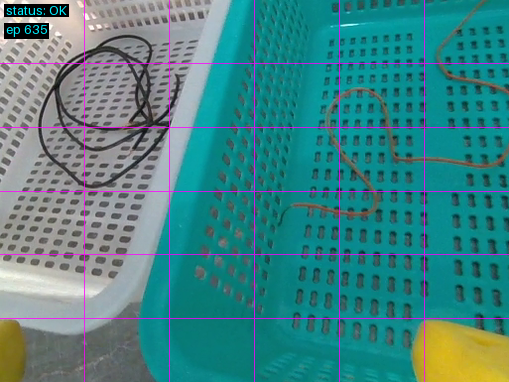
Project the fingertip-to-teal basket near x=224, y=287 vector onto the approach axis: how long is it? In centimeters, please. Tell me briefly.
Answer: 9.2 centimetres or so.
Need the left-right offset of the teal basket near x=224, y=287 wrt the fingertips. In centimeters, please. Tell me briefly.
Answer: Roughly 0.3 centimetres right.
